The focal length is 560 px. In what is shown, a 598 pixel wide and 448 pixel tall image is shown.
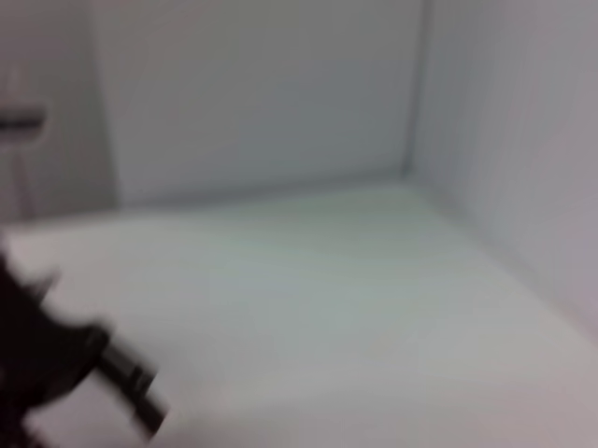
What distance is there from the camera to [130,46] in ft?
2.08

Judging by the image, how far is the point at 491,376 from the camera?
46.4 centimetres

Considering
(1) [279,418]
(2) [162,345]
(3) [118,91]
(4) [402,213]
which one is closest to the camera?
(1) [279,418]

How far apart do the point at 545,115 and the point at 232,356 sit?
349 millimetres

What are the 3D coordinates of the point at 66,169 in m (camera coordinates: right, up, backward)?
(-0.337, 0.080, -0.808)

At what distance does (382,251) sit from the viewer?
2.110 ft

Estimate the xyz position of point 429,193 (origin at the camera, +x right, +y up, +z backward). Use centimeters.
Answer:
(16.2, 4.2, -73.7)

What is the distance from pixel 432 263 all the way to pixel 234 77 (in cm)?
31.8

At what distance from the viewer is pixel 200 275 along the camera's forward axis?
602mm

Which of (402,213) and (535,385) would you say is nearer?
(535,385)

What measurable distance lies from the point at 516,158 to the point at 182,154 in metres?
0.39

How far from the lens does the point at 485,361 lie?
1.575 ft

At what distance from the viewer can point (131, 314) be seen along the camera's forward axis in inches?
21.41

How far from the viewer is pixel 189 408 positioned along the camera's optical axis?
1.431 feet

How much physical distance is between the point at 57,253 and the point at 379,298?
0.37 meters

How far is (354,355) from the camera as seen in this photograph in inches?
19.20

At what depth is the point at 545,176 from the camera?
52.1 cm

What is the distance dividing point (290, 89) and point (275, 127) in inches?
2.02

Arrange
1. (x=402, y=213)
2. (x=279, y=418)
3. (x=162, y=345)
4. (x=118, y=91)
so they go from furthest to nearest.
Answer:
1. (x=402, y=213)
2. (x=118, y=91)
3. (x=162, y=345)
4. (x=279, y=418)

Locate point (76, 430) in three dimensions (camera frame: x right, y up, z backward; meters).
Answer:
(-0.167, -0.150, -0.418)

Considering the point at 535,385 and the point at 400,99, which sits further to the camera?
the point at 400,99

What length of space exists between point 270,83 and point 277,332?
0.32 metres

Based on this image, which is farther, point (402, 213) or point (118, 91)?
point (402, 213)
